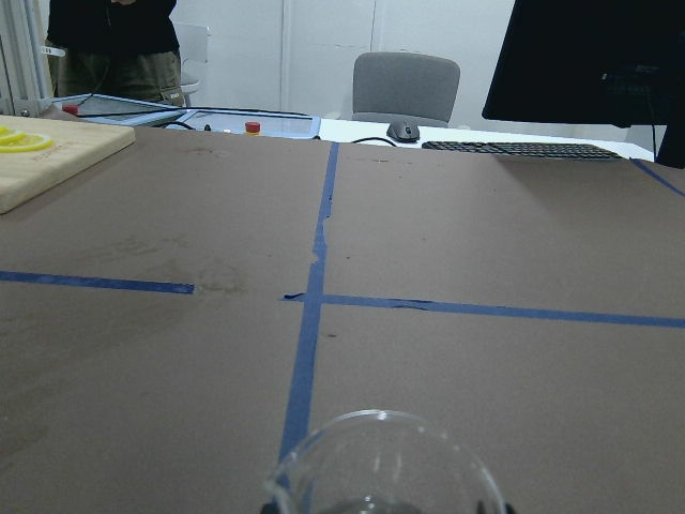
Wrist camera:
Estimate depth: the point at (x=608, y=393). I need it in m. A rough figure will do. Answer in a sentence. The picture puts the point at (x=608, y=393) at a depth of 0.24 m.
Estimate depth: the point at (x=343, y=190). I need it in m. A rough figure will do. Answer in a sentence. The picture puts the point at (x=343, y=190) at a depth of 0.48 m.
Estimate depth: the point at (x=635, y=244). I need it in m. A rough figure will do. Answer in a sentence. The picture puts the point at (x=635, y=244) at a depth of 0.41 m.
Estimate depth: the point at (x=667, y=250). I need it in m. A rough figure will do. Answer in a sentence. The picture puts the point at (x=667, y=250) at a depth of 0.41 m.
